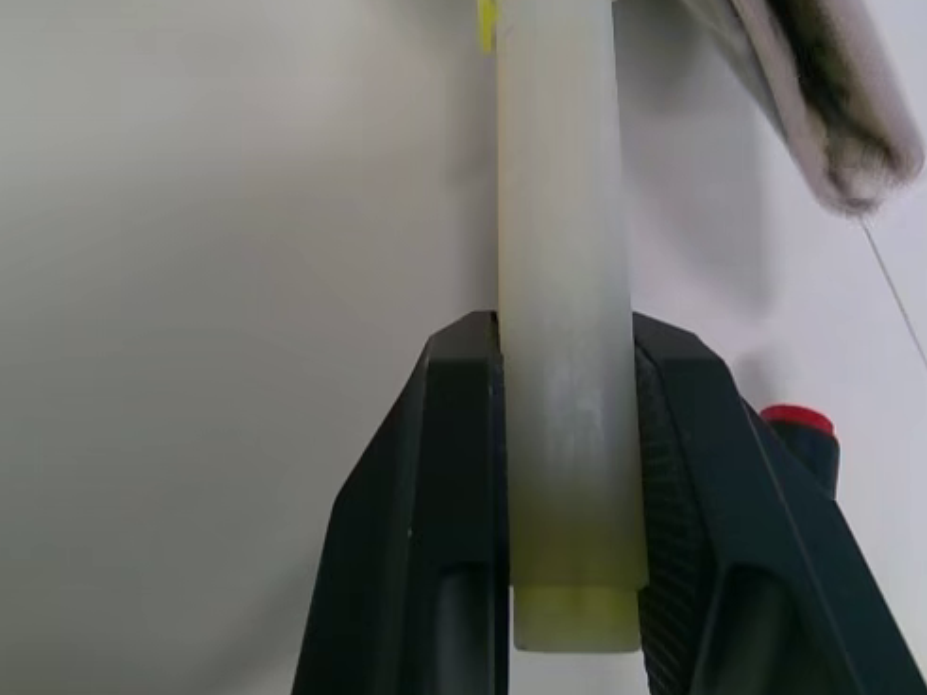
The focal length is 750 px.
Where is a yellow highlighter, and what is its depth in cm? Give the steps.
Position in the image: (556, 195)
Edges: (498, 248), (626, 241)
Apparent size = √((626 - 498)² + (248 - 241)²) = 128 px
Physical size ≈ 1.5 cm
Depth = focal length · physical size / apparent size = 750 · 1.5 / 128 = 8.8 cm
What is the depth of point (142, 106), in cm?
11.8
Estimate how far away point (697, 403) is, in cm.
7.0
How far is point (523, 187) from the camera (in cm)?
8.6
